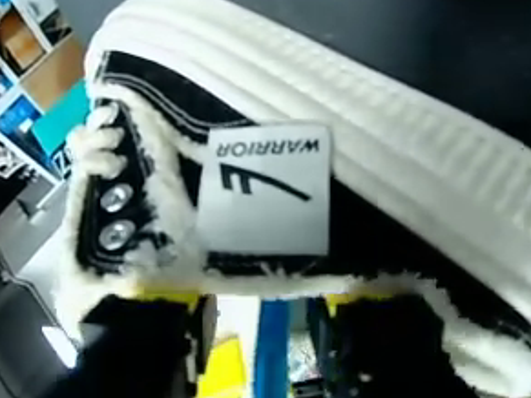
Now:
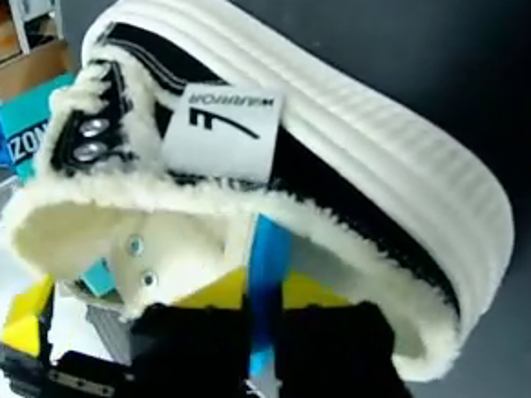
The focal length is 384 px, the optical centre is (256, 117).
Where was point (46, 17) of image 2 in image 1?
[58, 12]
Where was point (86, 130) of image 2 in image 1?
[109, 204]
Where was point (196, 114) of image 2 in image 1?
[228, 172]
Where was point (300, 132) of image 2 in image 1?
[348, 176]
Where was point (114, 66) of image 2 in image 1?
[122, 108]
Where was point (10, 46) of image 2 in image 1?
[32, 50]
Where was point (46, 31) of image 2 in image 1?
[63, 24]
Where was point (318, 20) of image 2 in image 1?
[340, 19]
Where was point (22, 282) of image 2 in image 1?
hidden
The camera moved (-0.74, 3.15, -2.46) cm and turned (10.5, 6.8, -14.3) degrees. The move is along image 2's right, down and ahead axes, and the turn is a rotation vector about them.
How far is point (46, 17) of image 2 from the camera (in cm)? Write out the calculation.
Same point in image 1: (58, 12)
Lens distortion: too large to triangulate
Estimated depth ~ 241.1 cm
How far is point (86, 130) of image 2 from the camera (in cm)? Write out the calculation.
Same point in image 1: (109, 204)
Lens distortion: too large to triangulate
Estimated depth ~ 13.2 cm
